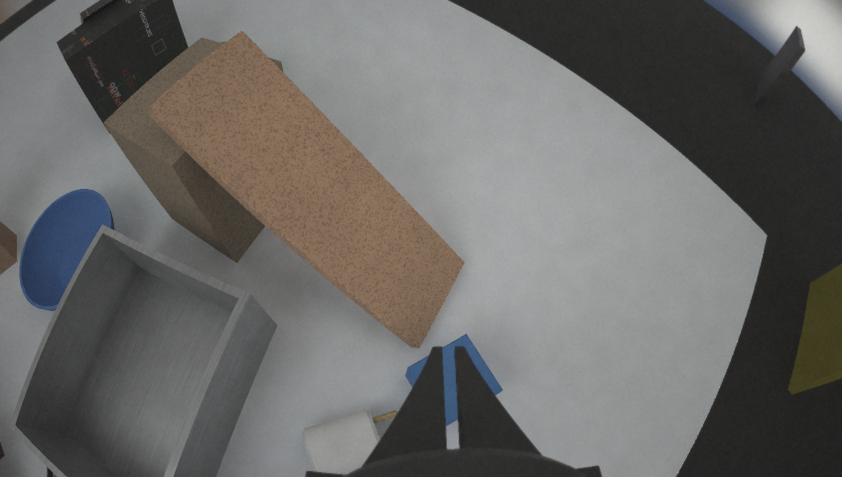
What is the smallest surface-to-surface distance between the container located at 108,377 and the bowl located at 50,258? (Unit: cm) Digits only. 1
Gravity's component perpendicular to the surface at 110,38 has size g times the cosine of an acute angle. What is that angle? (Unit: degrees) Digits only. 90
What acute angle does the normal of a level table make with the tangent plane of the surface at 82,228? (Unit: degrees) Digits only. 55
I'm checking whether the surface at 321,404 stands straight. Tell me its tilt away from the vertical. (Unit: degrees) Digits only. 90
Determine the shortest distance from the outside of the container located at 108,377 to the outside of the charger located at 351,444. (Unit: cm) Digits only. 5
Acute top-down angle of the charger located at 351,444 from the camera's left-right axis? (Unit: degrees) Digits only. 21
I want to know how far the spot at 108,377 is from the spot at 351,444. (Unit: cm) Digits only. 20
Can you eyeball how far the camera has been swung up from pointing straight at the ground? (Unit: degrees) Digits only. 29
